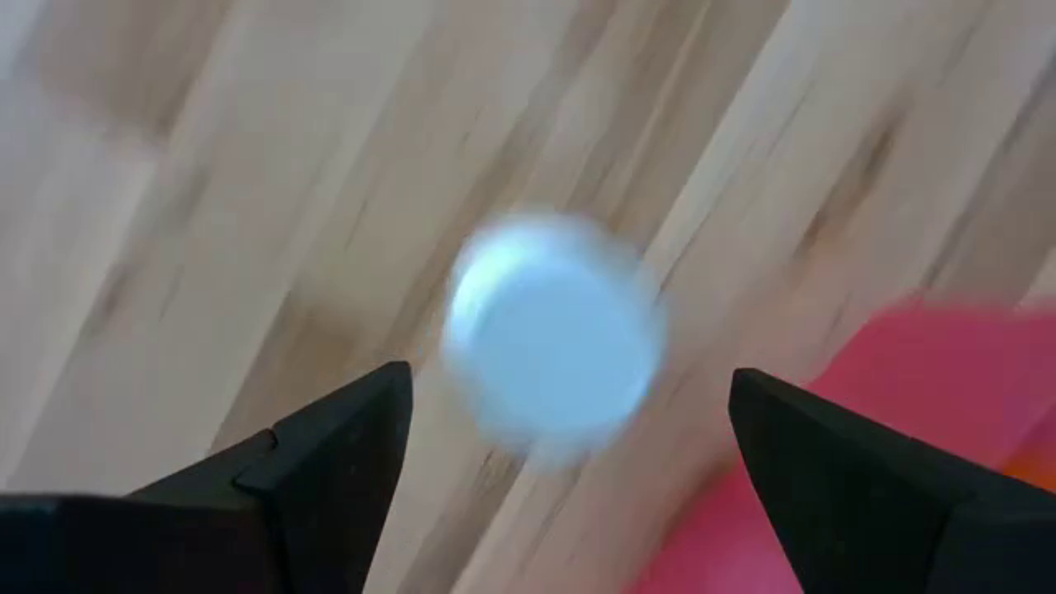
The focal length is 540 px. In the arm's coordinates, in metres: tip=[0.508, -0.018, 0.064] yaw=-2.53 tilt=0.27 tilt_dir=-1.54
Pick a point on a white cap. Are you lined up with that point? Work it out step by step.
White cap: pixel (553, 348)
Going straight down, the gripper lands at: (581, 395)
Error right in the picture: about -0.009 m
Error up in the picture: about 0.014 m
Picture right, in the arm's axes = (cos(yaw), sin(yaw)) = (cos(-2.53), sin(-2.53)) = (-0.819, -0.574)
Picture up, in the arm's axes = (-sin(yaw), cos(yaw)) = (0.574, -0.819)
Move = error right * picture right + error up * picture up = -0.009 * (-0.819, -0.574) + 0.014 * (0.574, -0.819) = (0.015, -0.006) m
Goal = tip + move = (0.508, -0.018) + (0.015, -0.006) = (0.523, -0.024) m
Length of the move = sqrt(0.015^2 + (-0.006)^2) = 0.016 m
Lined up (within 0.02 m)? 0.016 < 0.02, so yes
